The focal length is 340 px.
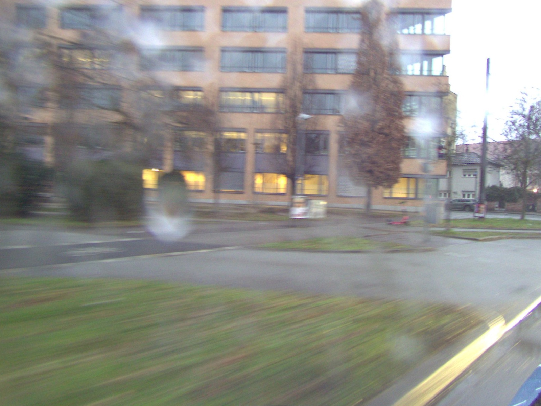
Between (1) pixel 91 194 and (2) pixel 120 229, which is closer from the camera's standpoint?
(2) pixel 120 229

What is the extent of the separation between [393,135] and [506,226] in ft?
25.2

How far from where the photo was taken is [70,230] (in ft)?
32.3

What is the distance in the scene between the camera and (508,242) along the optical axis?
11542mm

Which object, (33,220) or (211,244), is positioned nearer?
(211,244)

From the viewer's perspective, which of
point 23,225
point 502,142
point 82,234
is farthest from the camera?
point 502,142

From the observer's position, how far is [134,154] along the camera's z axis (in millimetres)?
18709

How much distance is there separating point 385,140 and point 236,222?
490 inches

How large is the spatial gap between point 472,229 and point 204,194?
2179 cm

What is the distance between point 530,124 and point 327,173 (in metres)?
15.0

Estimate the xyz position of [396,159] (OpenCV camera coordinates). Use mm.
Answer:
(7847, -2569, 20567)

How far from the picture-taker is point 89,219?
38.2 ft

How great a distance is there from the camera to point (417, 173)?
29.0 meters

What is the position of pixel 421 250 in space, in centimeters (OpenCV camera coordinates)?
(397, 121, 870)

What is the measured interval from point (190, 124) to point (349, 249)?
10.2 metres

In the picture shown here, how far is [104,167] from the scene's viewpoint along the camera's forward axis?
11572 mm

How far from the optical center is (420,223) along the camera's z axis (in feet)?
55.7

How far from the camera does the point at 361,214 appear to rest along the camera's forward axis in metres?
21.2

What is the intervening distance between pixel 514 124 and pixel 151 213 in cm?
2153

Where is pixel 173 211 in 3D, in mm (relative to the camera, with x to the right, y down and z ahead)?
(-4912, 428, 17233)

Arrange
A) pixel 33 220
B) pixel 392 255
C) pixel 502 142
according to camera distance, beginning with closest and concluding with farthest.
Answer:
pixel 392 255
pixel 33 220
pixel 502 142

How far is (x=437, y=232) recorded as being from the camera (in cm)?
1337

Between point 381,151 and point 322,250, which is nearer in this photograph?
point 322,250
